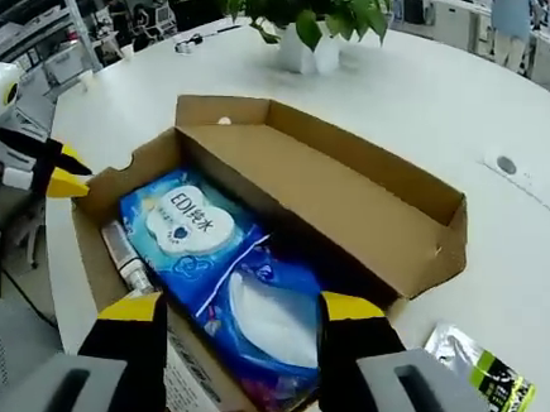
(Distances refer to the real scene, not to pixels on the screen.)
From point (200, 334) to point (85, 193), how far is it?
182mm

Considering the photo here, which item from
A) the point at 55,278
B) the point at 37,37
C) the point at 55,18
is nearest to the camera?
the point at 55,278

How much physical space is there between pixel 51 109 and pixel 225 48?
81.1cm

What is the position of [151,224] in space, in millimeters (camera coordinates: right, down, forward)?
(-127, 21, 254)

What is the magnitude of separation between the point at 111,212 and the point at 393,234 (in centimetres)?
29.9

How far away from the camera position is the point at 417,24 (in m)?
3.244

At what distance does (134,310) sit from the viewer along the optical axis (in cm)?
8.6

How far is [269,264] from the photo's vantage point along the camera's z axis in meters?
0.202

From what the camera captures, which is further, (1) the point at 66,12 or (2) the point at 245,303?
(1) the point at 66,12

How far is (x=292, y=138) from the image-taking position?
35.4cm

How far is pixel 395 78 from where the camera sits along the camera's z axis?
1.609 feet

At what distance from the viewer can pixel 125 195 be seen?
0.922ft

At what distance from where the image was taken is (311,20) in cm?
37.3

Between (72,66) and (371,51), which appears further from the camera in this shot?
(72,66)

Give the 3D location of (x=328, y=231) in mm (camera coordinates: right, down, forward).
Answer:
(35, 17, 172)

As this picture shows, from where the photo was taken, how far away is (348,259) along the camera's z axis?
0.528 ft

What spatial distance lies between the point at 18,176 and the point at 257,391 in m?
0.269

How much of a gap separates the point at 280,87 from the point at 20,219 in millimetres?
2056

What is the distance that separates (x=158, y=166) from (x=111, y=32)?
5.512 m

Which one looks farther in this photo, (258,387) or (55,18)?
(55,18)

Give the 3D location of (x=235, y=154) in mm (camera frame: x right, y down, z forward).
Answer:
(-37, -49, 249)

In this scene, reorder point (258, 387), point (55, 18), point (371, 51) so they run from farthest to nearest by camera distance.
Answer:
point (55, 18)
point (371, 51)
point (258, 387)

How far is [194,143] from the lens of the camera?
26.5 cm
